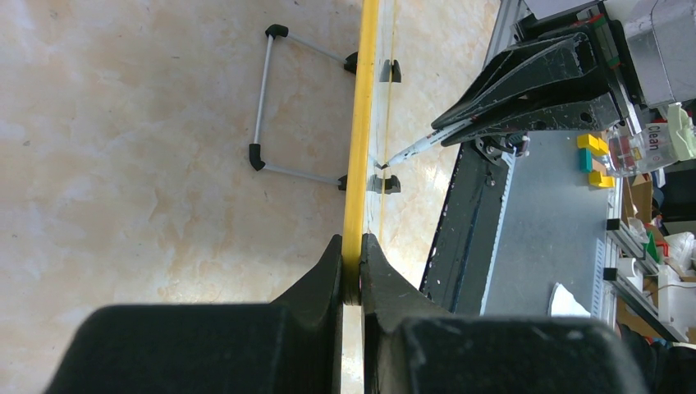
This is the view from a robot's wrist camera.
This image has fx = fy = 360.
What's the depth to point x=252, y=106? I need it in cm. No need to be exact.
35
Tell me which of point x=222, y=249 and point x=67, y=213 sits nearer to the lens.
point x=67, y=213
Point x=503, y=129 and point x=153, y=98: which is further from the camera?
point x=153, y=98
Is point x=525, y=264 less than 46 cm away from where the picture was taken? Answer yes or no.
no
